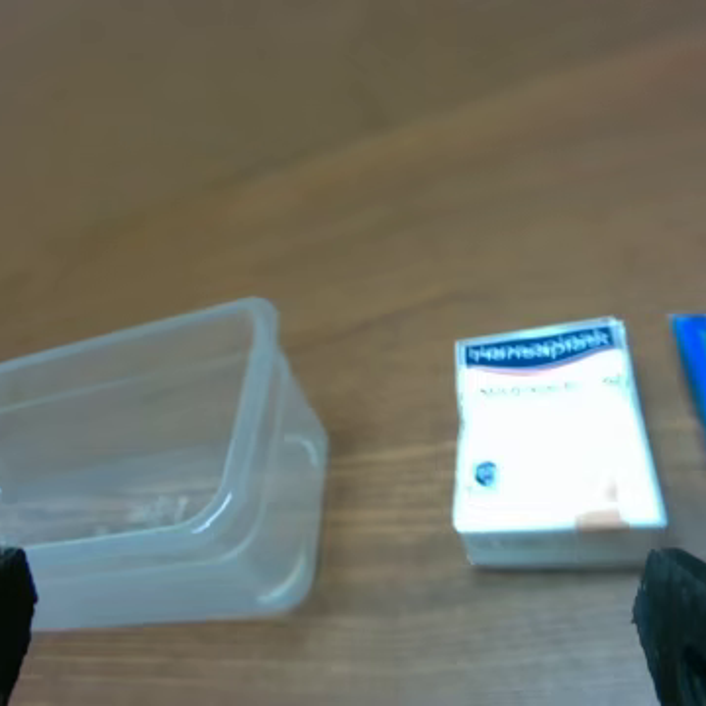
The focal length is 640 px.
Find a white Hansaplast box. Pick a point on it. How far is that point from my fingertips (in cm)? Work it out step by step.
Where the fingertips would meet: at (324, 584), depth ≈ 9.5 cm
White Hansaplast box: at (555, 483), depth ≈ 25.8 cm
Forward = object depth − fingertip depth = 25.8 − 9.5 = 16.3 cm
Right of the fingertips ≈ 9.4 cm
Down from the fingertips ≈ 1.9 cm
Total distance = √(forward² + right² + down²) = √(16.3² + 9.4² + 1.9²) = 18.9 cm
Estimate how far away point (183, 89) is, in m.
0.607
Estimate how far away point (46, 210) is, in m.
0.733
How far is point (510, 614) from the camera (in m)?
0.268
